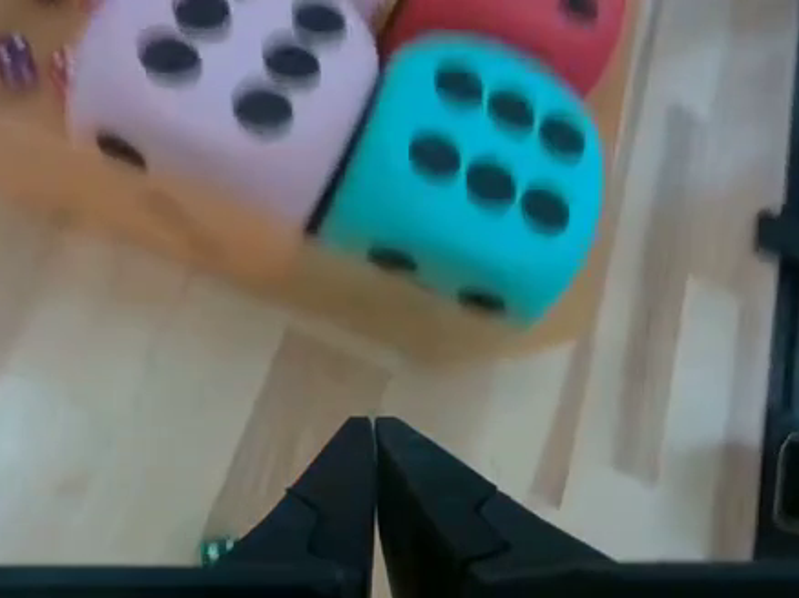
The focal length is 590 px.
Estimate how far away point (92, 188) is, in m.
0.20
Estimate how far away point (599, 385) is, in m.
0.27
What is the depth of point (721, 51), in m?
0.35
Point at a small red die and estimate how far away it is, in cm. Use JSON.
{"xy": [566, 30], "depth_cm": 20.5}
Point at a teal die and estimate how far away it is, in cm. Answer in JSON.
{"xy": [464, 206], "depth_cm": 17.5}
